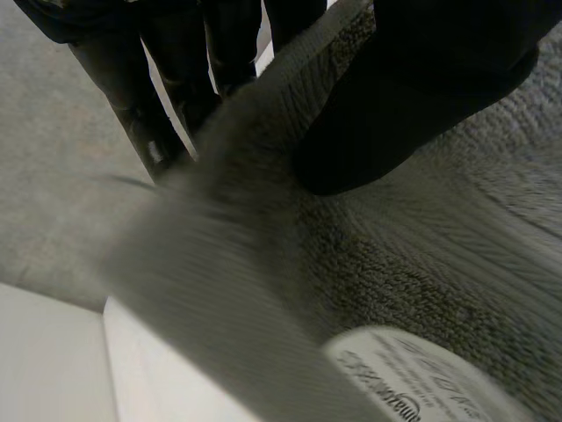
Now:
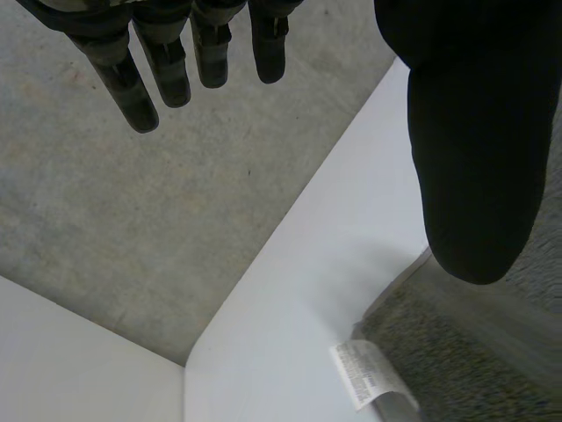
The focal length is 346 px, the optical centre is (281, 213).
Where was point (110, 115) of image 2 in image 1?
out of view
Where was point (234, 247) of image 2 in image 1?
[143, 192]
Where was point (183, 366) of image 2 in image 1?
[100, 313]
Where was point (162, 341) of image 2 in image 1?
[74, 291]
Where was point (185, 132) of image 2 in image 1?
[77, 69]
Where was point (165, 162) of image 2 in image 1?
[56, 103]
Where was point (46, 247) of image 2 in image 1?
out of view
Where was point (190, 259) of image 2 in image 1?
[96, 207]
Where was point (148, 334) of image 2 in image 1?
[58, 286]
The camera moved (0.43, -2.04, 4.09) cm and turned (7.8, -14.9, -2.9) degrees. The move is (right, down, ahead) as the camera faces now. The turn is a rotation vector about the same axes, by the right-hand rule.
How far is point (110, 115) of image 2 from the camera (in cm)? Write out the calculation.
Match in image 1: out of view, so can't triangulate
Depth by eye ≈ 54.1 cm
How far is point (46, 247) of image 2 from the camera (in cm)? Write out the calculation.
Match in image 1: out of view, so can't triangulate
Depth by eye ≈ 54.6 cm
